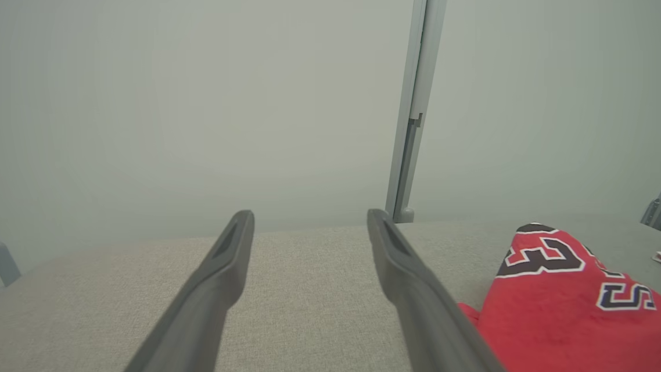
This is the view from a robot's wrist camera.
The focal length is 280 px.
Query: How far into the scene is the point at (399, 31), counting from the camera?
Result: Its depth is about 62.5 cm.
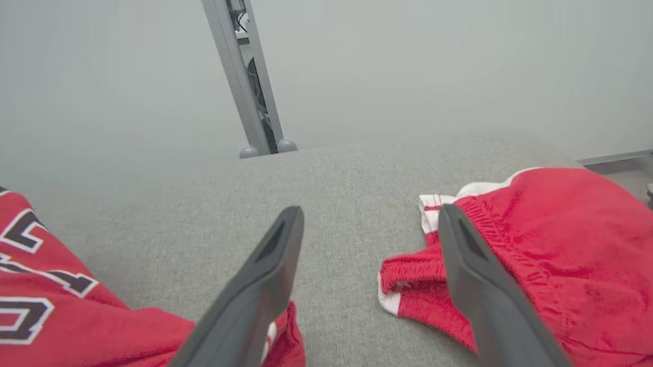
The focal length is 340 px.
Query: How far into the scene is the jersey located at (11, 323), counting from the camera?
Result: Its depth is about 16.4 cm.
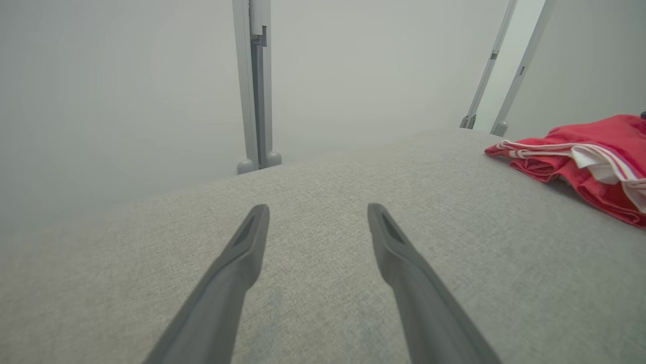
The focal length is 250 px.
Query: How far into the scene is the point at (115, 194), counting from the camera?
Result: Its depth is about 43.2 cm.
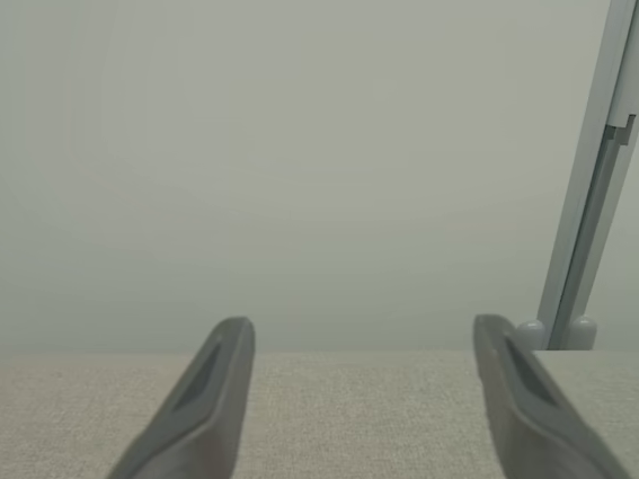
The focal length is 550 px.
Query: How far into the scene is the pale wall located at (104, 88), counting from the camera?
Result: Its depth is about 56.4 cm.
